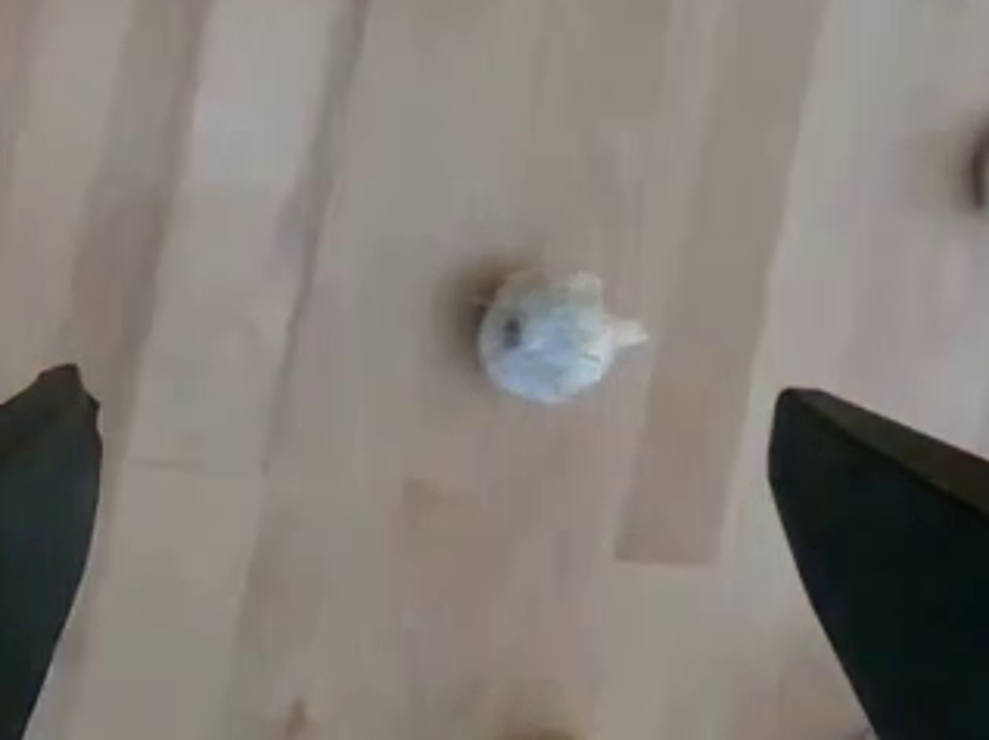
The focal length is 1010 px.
1. How far is the whitish garlic bulb near [548, 337] from where the picture was taken? Give it in centimetres. Return JSON.
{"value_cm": 31}
2. What's the minimum gripper opening that fits around the whitish garlic bulb near [548, 337]? Give it in centimetres. Return JSON.
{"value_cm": 4}
